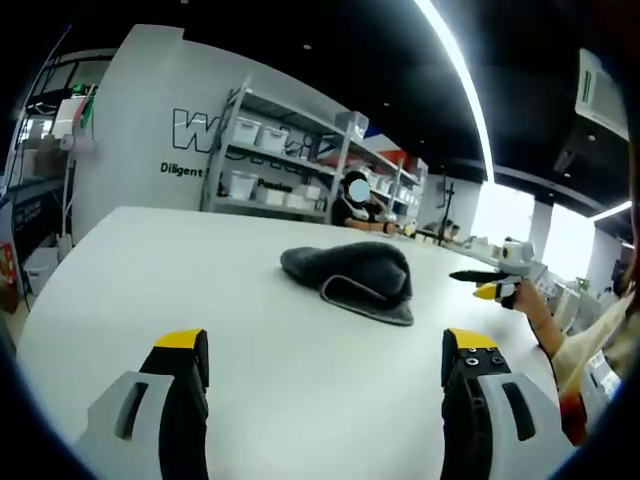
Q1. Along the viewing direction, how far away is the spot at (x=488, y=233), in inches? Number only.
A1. 194.7

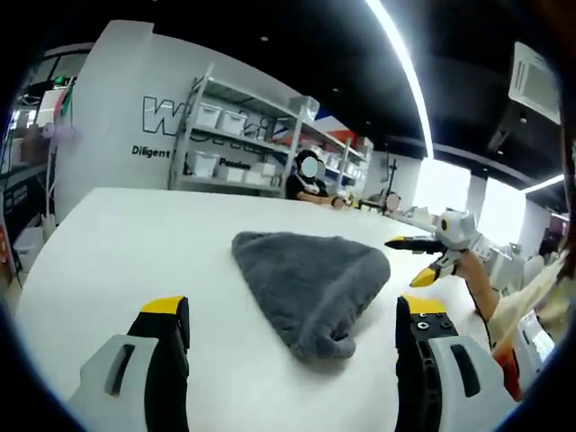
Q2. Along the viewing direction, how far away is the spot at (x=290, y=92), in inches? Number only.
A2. 123.1

